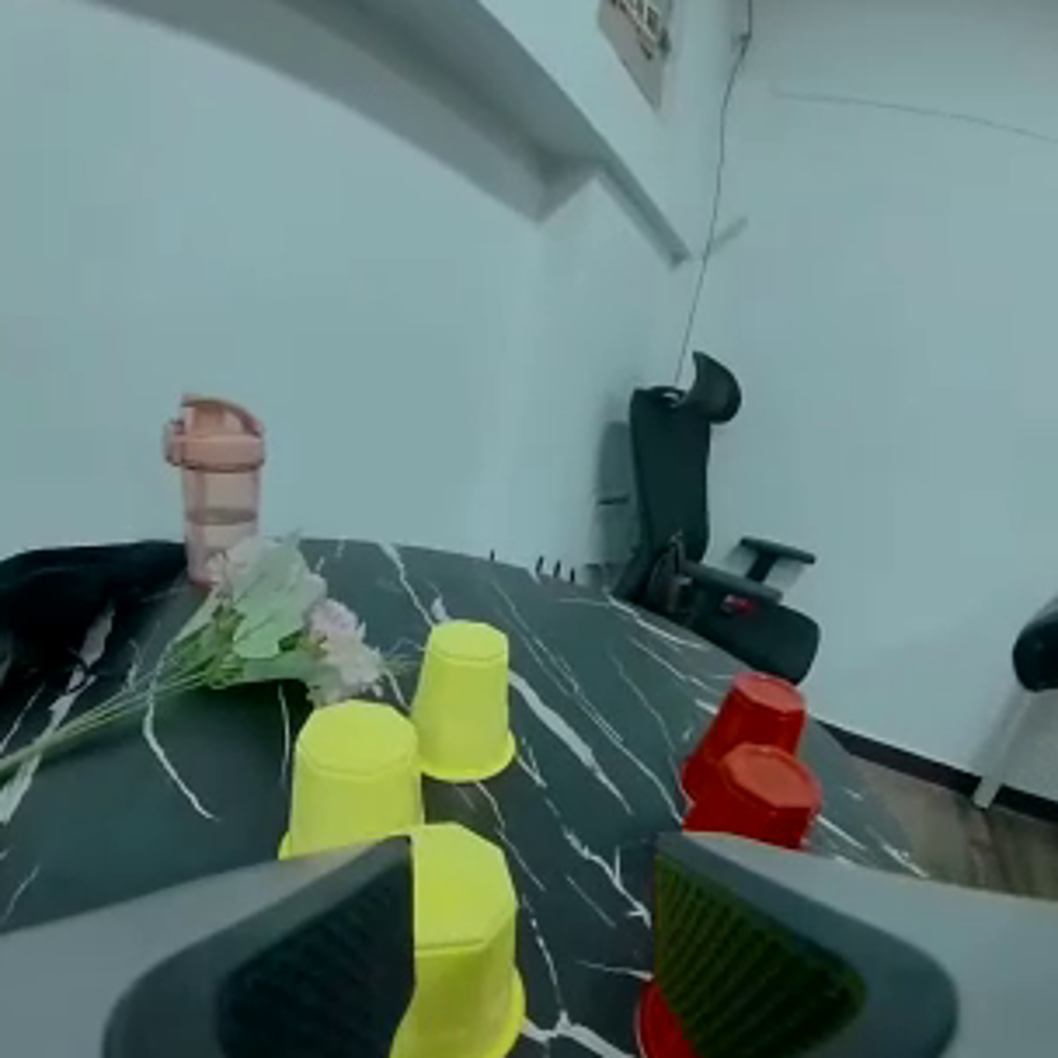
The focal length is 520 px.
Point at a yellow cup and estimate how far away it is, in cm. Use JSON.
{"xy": [464, 736], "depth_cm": 29.2}
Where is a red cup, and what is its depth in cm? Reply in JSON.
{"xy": [760, 708], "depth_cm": 27.8}
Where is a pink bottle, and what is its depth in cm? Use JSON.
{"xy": [217, 436], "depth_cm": 43.8}
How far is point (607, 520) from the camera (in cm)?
154.7
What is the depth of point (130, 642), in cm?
36.0
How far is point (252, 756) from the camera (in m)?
0.279
